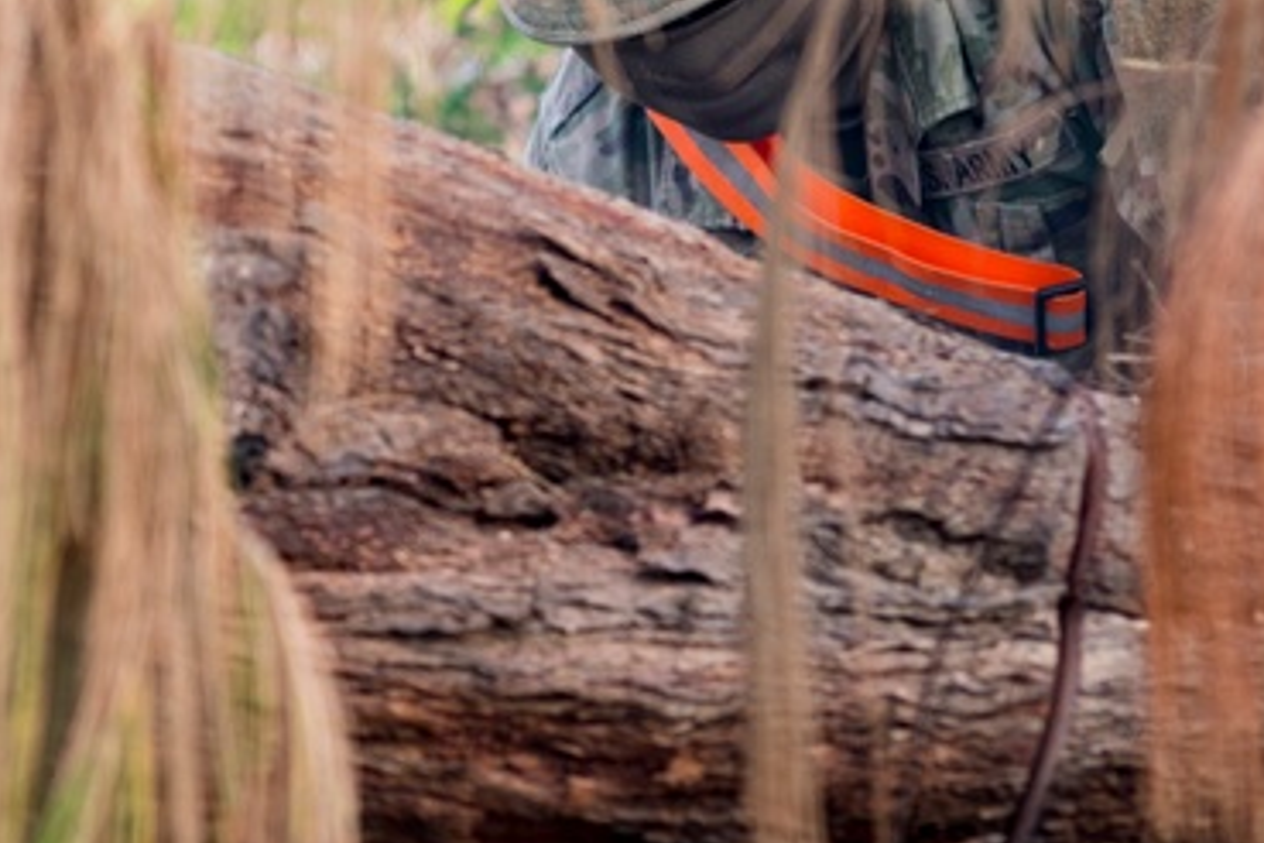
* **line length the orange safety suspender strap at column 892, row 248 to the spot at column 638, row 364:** 0.63 metres.
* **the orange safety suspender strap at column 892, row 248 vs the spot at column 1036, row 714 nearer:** The spot at column 1036, row 714.
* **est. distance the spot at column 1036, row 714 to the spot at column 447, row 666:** 0.26 metres.
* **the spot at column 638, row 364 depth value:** 1.87 metres.
